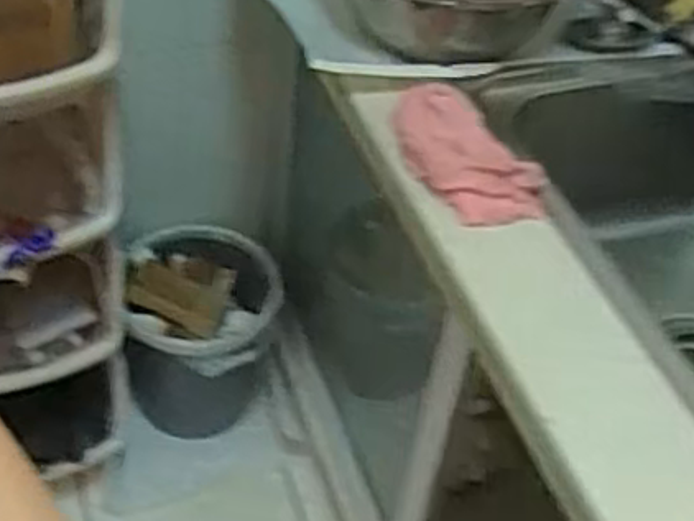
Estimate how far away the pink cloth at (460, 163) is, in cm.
88.9
